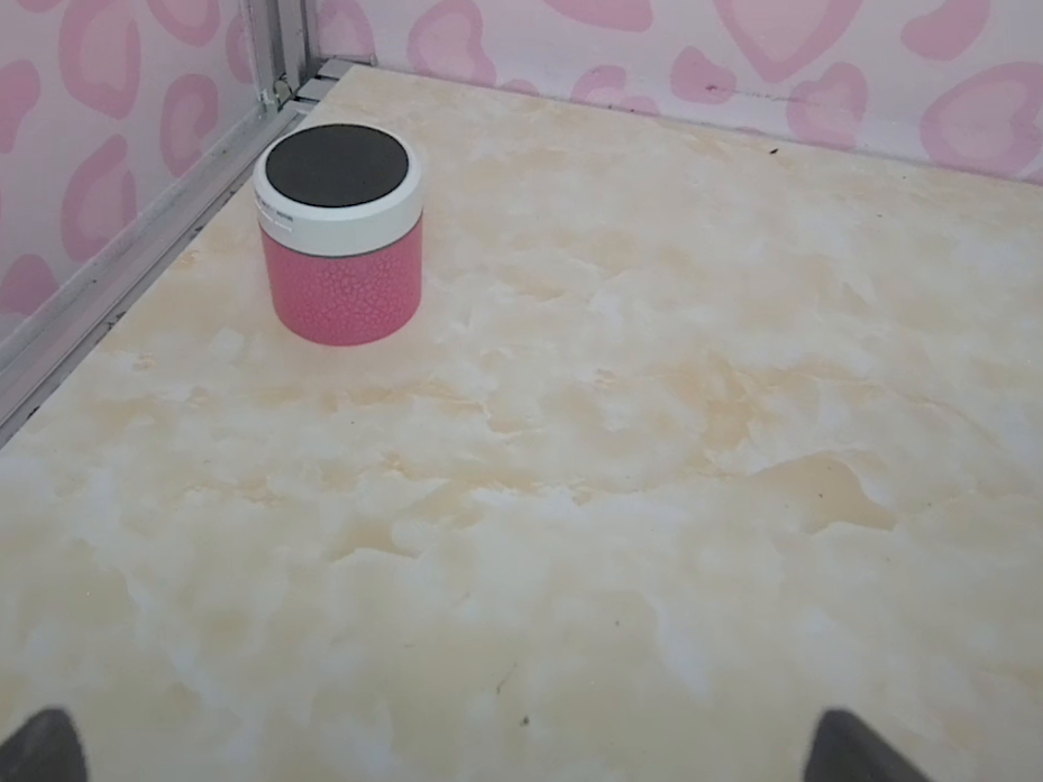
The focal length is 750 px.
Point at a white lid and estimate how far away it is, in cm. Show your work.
Location: (347, 204)
Edge pixels: (256, 192), (421, 187)
Span in pixels = √((421 − 256)² + (192 − 187)²) = 165 px
True span ≈ 5.7 cm
Depth = focal length × true span / span in pixels = 750 × 5.7 / 165 = 25.9 cm
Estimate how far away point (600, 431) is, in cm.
26.2
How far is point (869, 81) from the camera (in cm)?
40.8
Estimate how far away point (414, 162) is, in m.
0.28
